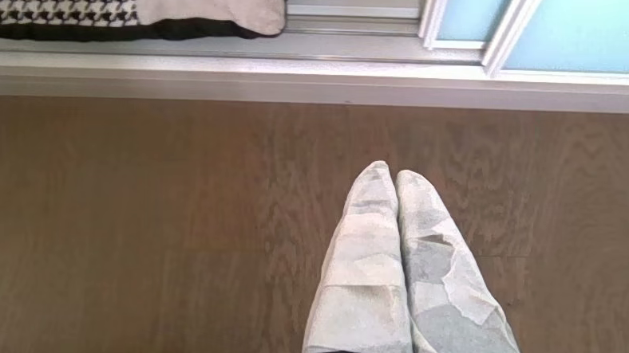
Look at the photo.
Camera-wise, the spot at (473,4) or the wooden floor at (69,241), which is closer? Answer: I'd say the spot at (473,4).
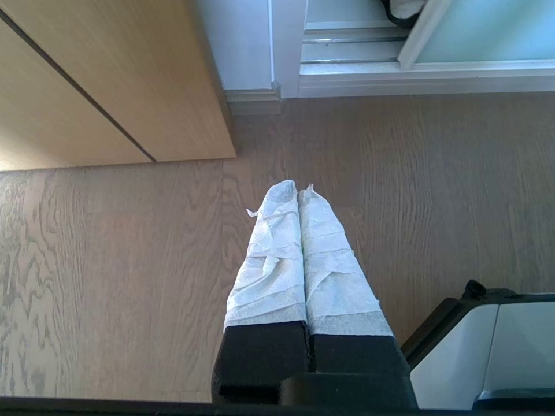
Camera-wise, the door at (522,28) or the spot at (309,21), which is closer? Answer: I'd say the door at (522,28).
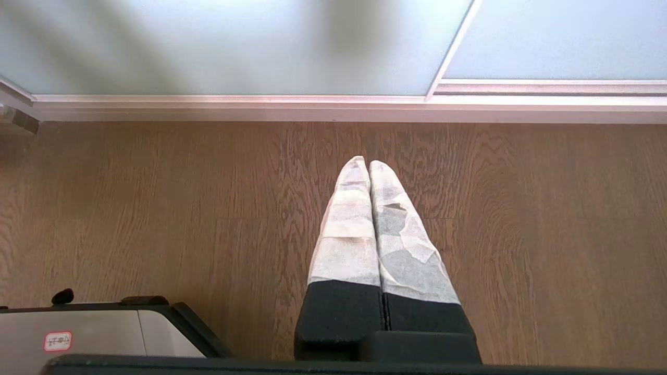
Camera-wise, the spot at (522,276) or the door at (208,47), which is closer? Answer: I'd say the door at (208,47).
